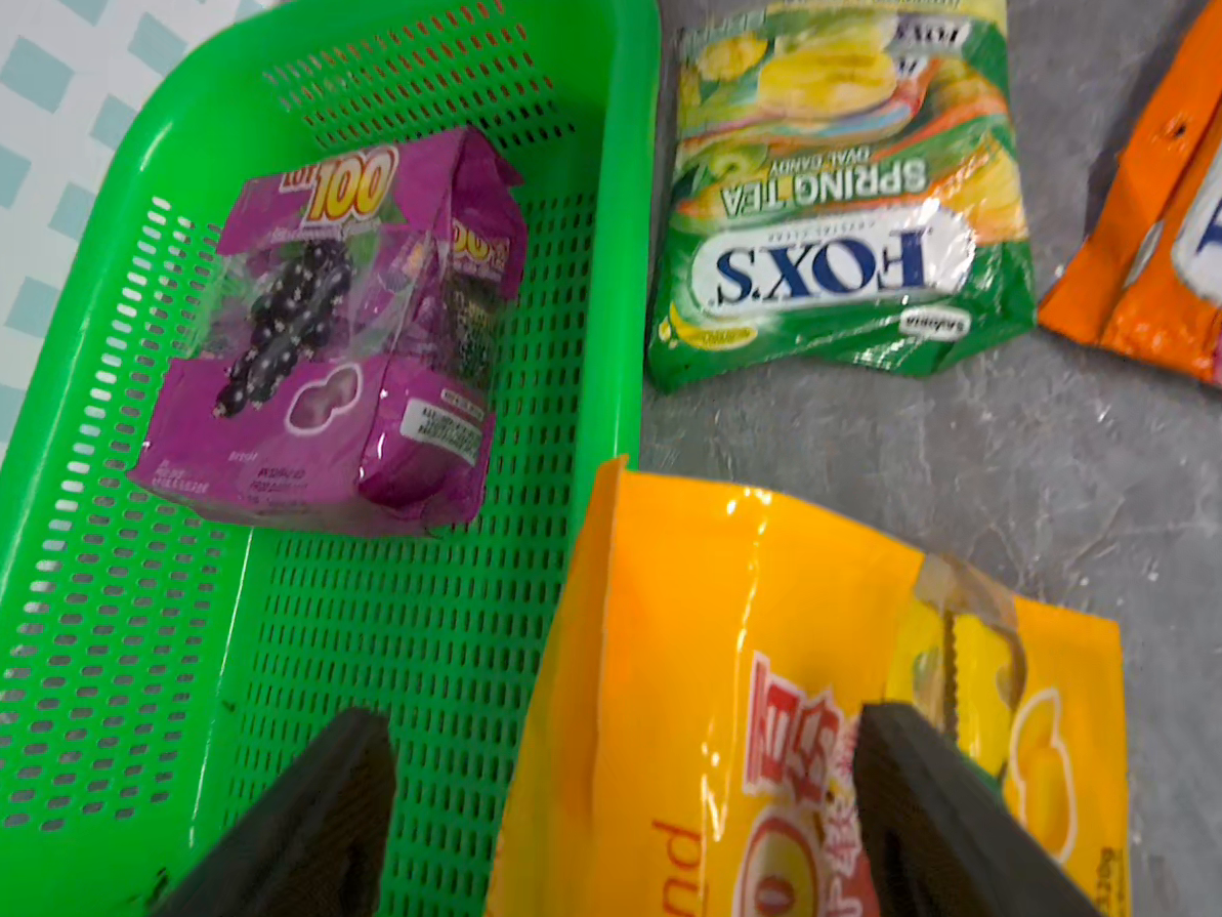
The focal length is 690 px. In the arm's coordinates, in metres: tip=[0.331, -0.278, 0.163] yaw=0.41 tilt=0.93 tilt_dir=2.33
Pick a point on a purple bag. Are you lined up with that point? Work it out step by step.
Purple bag: at (324, 419)
Spot straight below the gripper: (802, 697)
Error right in the image ≈ -0.153 m
Error up in the image ≈ 0.088 m
Image right, in the arm's axes = (cos(yaw), sin(yaw)) = (cos(0.41), sin(0.41)) = (0.917, 0.399)
Image up, in the arm's axes = (-sin(yaw), cos(yaw)) = (-0.399, 0.917)
Move = error right · image right + error up · image up = -0.153 · (0.917, 0.399) + 0.088 · (-0.399, 0.917) = (-0.175, 0.020) m
Goal = tip + move = (0.331, -0.278) + (-0.175, 0.020) = (0.156, -0.258) m
Length of the move = √((-0.175)² + 0.020²) = 0.176 m
Lined up (within 0.02 m)? 0.176 ≥ 0.02, so no
